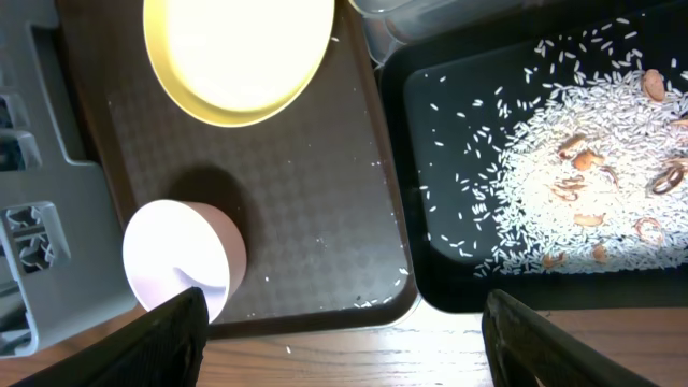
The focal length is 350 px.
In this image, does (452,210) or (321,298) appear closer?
(452,210)

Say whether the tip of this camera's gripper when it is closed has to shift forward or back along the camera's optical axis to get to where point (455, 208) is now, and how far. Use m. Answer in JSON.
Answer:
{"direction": "forward", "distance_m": 0.175}

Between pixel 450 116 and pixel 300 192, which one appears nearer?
pixel 450 116

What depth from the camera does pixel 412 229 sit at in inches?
10.74

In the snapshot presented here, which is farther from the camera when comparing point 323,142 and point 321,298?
point 321,298

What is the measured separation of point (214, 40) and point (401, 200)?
221 mm

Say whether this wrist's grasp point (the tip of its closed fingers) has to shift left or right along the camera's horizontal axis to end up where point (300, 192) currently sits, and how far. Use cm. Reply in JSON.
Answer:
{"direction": "left", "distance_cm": 3.6}

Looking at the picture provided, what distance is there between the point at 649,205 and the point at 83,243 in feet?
1.597

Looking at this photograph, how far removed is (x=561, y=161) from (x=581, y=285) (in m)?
0.087

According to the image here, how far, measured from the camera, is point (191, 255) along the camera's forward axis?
0.351 metres

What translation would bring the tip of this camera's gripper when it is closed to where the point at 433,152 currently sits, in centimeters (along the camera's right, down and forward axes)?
(7.2, -6.5, 17.4)

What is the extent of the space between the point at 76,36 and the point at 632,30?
0.495m

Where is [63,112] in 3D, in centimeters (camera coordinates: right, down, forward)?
(-29.6, -8.5, 36.9)

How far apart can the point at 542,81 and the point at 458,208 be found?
105mm

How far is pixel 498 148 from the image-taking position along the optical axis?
25.3 cm

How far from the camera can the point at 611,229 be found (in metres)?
0.236

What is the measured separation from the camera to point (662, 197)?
0.223 meters

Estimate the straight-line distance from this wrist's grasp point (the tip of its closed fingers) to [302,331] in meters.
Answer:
0.252

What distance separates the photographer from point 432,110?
264mm

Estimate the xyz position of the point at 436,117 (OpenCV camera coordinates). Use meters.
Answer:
(0.073, -0.056, 0.264)

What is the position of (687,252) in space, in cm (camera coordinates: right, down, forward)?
(22.5, 3.9, 22.5)

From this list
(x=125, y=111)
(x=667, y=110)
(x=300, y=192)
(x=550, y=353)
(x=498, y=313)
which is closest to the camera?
(x=550, y=353)

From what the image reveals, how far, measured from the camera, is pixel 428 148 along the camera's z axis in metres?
0.269

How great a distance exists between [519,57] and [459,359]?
23.9 centimetres

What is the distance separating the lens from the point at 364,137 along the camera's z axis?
0.284 m

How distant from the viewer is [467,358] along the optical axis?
286 millimetres

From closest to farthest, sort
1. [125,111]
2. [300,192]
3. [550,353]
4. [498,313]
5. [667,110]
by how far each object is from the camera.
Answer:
[550,353], [498,313], [667,110], [300,192], [125,111]
